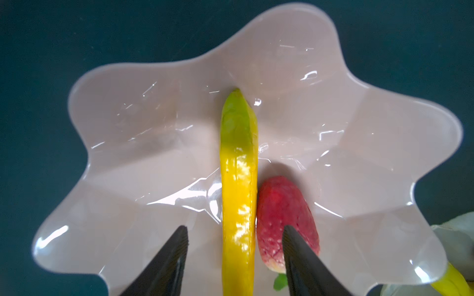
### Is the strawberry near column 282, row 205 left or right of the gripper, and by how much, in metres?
right by 0.038 m

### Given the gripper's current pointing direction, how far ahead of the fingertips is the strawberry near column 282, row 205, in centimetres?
approx. 3.6 cm

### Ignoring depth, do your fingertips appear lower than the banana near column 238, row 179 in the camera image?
yes

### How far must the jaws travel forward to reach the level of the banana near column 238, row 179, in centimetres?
approx. 3.2 cm

